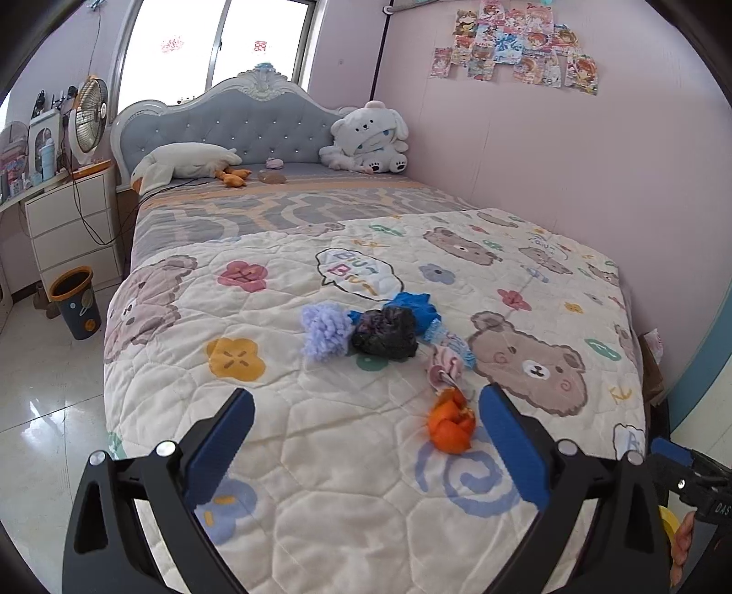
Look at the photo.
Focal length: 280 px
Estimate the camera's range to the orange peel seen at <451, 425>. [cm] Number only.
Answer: 23.2
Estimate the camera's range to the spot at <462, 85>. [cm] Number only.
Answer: 140.4
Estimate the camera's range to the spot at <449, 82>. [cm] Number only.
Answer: 146.5
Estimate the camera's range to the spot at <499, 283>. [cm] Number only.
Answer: 60.1
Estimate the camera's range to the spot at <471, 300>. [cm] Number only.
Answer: 49.9
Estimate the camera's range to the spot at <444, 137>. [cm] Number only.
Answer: 169.0
